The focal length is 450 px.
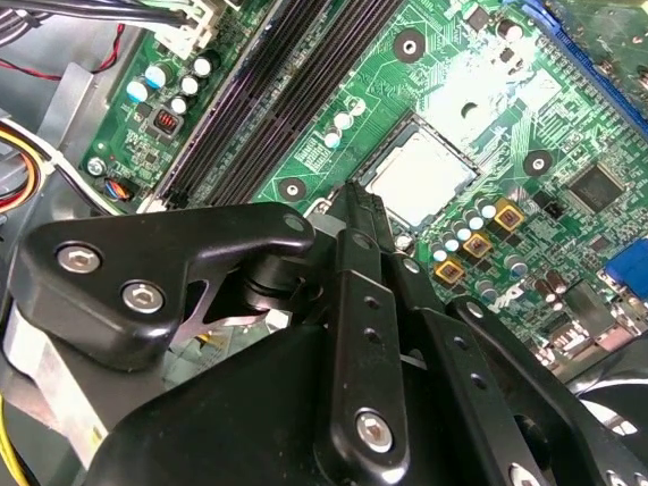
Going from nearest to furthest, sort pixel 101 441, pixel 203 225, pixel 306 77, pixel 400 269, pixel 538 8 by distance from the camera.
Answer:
pixel 101 441 → pixel 203 225 → pixel 400 269 → pixel 538 8 → pixel 306 77

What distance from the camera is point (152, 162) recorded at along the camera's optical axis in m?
0.192

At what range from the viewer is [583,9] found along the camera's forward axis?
0.123 m

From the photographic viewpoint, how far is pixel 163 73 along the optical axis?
16.5 centimetres

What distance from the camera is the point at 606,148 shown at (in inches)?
7.36

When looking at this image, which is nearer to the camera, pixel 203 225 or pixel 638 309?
pixel 203 225

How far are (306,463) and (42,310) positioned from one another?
0.150 feet

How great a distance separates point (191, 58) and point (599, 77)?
0.151 m

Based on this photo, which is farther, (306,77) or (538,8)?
(306,77)

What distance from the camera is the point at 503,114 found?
0.180 metres

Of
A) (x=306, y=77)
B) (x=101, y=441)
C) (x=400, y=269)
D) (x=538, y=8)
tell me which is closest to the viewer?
(x=101, y=441)

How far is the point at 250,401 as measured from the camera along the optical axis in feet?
0.217

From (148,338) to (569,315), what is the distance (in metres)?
0.226

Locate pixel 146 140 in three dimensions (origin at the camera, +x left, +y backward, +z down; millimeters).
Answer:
(75, -188, -43)

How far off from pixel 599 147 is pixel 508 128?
4.1 cm

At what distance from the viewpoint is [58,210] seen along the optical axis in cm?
21.8

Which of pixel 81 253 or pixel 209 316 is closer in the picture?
pixel 81 253

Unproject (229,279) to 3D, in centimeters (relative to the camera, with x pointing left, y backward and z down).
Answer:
(2.3, -11.0, 0.9)

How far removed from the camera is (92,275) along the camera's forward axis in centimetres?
7.1

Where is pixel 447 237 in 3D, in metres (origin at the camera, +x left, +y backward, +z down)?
(-0.056, -0.205, -0.002)

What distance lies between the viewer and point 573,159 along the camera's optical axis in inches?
7.47

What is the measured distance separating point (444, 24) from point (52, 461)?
9.90 inches

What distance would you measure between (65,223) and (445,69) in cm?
14.6
